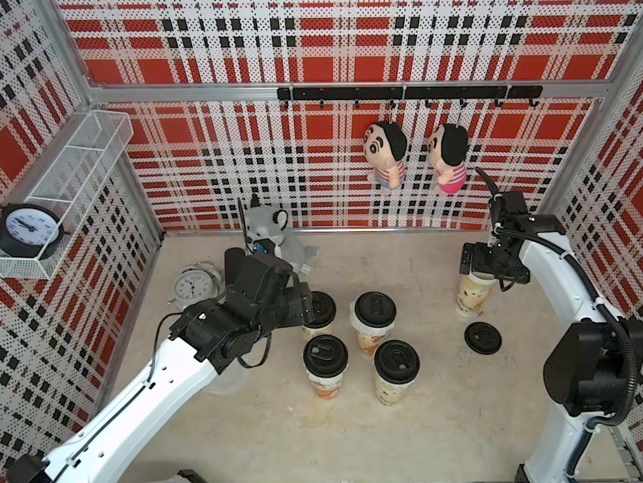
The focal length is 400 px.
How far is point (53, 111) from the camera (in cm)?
82.3
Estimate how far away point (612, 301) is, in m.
0.953
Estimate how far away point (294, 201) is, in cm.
121.7
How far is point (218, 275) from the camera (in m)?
1.078
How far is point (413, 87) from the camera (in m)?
0.891
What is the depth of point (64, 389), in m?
0.850
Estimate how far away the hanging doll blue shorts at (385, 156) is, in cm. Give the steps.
Opposite edges: (385, 120), (385, 191)
Physical size ≈ 16.7 cm
Size in pixels = 191 − 120 = 71 px
Distance = focal length × physical size ÷ size in pixels = 400 × 16.7 ÷ 71 = 94.1 cm
